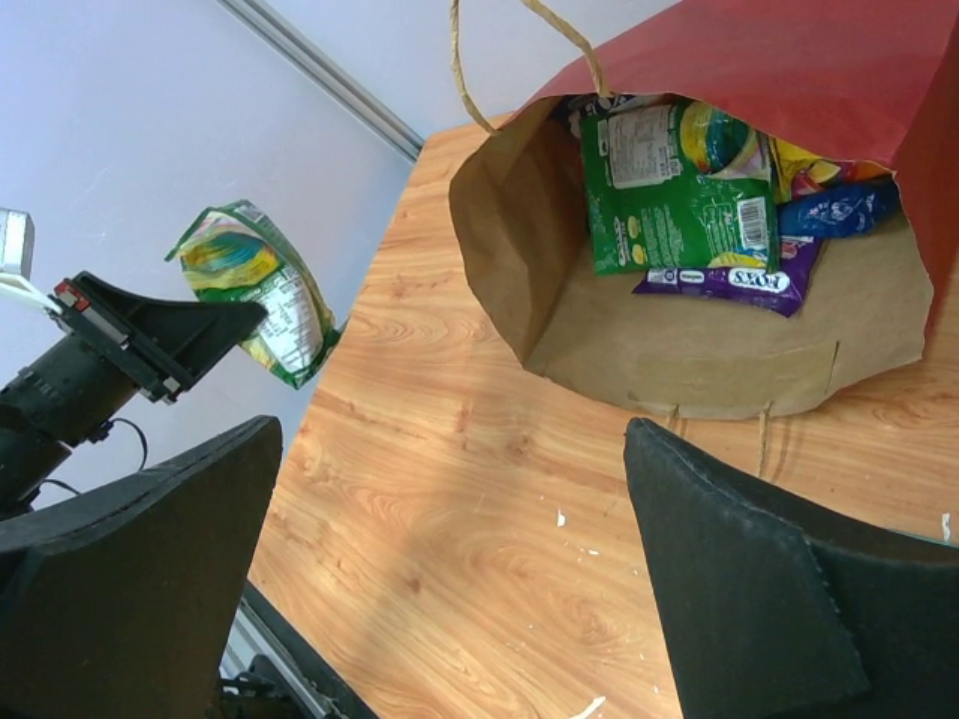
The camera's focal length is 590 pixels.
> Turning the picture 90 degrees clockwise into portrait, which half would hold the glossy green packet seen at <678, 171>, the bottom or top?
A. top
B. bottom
B
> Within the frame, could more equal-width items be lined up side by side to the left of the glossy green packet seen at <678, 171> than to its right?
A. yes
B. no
A
